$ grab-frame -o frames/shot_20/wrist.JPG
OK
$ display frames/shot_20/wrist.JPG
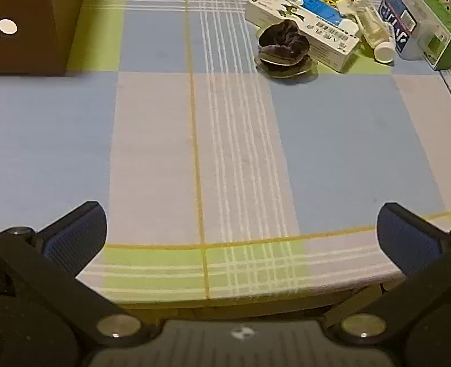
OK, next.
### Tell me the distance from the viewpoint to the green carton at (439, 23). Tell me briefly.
41.0 cm.

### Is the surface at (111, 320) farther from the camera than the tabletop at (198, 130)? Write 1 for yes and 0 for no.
0

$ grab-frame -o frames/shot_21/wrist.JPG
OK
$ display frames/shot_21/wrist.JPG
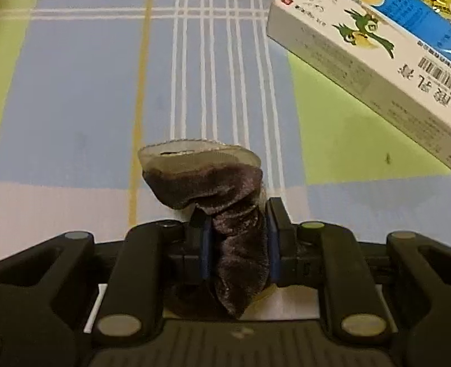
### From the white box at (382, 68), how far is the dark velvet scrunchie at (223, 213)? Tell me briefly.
About 11.0 cm apart.

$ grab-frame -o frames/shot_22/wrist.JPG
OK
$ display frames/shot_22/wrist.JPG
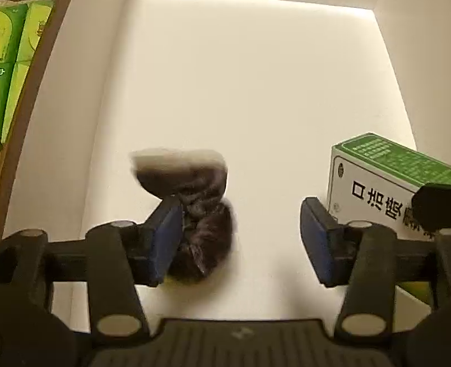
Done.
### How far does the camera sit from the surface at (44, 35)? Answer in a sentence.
It's 17.5 cm away.

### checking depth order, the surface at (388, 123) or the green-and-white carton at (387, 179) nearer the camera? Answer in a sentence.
It's the green-and-white carton at (387, 179).

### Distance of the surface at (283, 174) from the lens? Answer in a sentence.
It's roughly 28.3 cm from the lens.

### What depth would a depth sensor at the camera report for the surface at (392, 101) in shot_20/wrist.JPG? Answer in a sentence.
Its depth is about 40.7 cm.

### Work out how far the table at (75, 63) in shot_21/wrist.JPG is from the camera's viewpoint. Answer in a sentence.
It's roughly 19.9 cm from the lens.

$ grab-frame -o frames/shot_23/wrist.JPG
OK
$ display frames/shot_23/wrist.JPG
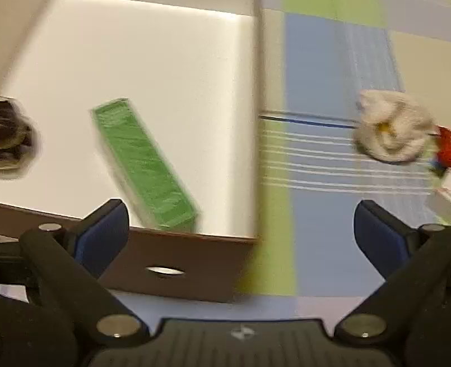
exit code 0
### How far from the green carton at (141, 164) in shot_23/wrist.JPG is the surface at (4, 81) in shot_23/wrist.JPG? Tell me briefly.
Just about 20.4 cm.

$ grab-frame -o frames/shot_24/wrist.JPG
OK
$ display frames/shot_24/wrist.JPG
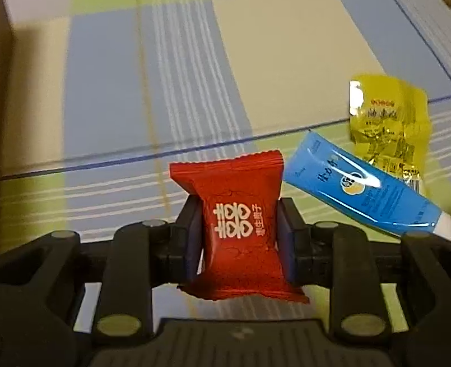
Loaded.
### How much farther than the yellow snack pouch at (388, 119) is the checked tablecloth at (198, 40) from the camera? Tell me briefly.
Around 6.1 cm deeper.

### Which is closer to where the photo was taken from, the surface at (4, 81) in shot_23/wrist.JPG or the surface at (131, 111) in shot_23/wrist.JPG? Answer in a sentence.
The surface at (131, 111) in shot_23/wrist.JPG is closer.

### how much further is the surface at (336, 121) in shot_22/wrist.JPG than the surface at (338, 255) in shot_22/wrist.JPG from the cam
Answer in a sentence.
The surface at (336, 121) in shot_22/wrist.JPG is farther by 20.3 cm.

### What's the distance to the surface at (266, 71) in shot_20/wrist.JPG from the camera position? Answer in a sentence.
The camera is 40.4 cm from the surface at (266, 71) in shot_20/wrist.JPG.

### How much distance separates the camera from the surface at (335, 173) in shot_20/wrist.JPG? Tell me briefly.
35.5 cm.

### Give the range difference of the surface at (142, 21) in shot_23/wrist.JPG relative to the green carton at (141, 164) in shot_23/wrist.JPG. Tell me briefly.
Around 15.7 cm deeper.

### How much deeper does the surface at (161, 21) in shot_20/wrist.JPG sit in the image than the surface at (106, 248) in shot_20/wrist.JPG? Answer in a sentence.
It's 12.6 cm deeper.

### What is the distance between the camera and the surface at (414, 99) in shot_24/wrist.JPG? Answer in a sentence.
The camera is 32.3 cm from the surface at (414, 99) in shot_24/wrist.JPG.

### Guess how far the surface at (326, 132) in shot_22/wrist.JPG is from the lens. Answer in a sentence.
Its depth is about 30.1 cm.

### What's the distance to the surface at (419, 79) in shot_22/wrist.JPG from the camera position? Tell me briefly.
29.0 cm.

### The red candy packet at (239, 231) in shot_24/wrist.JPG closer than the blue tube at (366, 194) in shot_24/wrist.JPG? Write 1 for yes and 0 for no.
1

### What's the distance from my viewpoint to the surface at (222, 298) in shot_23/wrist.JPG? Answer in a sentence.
It's roughly 29.0 cm from the lens.

